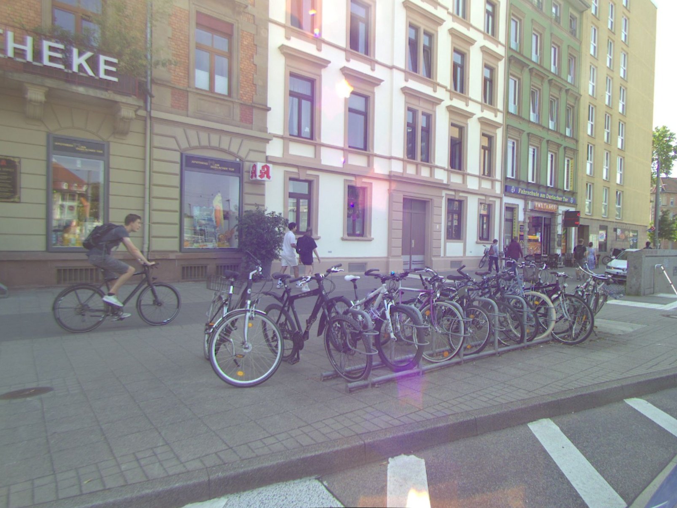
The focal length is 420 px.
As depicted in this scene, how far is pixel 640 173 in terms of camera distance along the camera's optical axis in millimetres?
34654

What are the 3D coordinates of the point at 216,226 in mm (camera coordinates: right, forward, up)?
(-3842, 13529, 831)

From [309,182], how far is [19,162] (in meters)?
8.13

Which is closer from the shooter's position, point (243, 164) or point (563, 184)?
point (243, 164)

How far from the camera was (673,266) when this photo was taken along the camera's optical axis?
43.8ft

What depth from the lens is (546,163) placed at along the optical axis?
25055 millimetres

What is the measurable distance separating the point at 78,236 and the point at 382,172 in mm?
12109

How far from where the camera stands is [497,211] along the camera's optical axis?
72.1 ft

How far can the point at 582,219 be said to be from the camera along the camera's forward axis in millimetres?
28065

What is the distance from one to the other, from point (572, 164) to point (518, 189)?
7.64 m

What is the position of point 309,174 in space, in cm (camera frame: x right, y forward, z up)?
(-101, 1485, 269)

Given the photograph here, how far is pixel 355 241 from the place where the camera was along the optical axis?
16.2 m

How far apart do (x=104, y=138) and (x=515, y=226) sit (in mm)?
20418

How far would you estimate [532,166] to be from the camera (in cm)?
2507

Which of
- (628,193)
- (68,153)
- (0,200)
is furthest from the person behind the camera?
(628,193)

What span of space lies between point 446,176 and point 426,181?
5.84 feet

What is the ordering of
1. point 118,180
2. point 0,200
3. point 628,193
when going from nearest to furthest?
point 0,200 < point 118,180 < point 628,193

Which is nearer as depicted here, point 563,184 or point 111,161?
point 111,161

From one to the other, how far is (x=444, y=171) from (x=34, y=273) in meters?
15.4

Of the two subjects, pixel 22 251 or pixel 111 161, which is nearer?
pixel 22 251

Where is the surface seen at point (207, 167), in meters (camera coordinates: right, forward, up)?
(-3.84, 12.58, 2.47)

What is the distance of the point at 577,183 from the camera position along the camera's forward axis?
2770 cm

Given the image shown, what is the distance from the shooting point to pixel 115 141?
36.8ft
